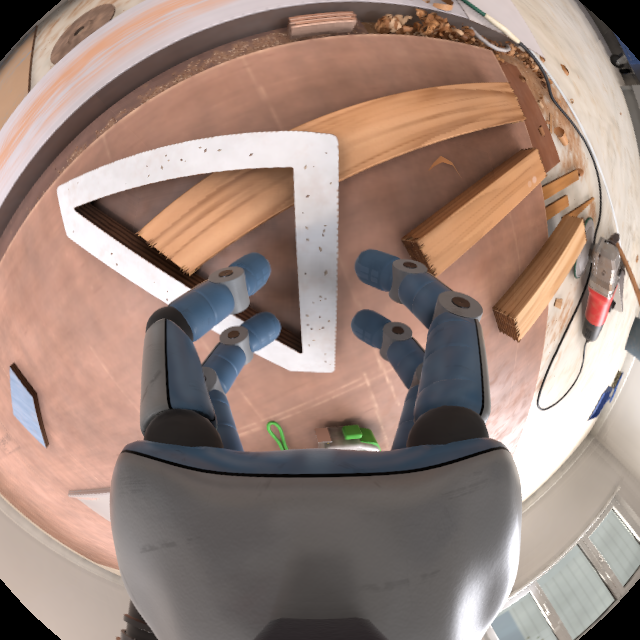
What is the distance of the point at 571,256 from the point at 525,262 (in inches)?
3.30

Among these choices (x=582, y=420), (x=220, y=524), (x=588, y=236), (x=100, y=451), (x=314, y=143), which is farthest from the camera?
(x=582, y=420)

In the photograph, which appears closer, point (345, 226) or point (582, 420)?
point (345, 226)

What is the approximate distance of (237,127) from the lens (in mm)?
134

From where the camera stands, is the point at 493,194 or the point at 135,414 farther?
the point at 135,414

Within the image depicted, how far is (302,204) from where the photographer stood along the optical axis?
0.122m

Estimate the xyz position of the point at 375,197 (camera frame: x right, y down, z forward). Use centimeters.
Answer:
(4.3, -9.5, 17.3)

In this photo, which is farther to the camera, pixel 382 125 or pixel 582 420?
pixel 582 420

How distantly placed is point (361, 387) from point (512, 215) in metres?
0.254

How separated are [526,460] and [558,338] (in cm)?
64.0

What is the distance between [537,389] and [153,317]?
0.646 m

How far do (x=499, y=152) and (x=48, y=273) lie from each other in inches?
18.49

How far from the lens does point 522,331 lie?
21.5cm

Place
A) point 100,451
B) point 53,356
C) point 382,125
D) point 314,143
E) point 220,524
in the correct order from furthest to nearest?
point 100,451 → point 53,356 → point 382,125 → point 314,143 → point 220,524

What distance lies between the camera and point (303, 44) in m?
0.110

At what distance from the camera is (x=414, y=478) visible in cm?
2.9

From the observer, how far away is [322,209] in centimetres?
12.4

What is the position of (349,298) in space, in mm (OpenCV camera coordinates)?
(24, -17, 200)

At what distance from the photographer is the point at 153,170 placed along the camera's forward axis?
4.02 inches

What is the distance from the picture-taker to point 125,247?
12.7 centimetres

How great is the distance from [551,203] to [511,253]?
157 millimetres

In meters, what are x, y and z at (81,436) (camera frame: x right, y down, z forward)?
(-0.326, 0.159, 0.198)

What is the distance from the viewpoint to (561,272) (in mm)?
201
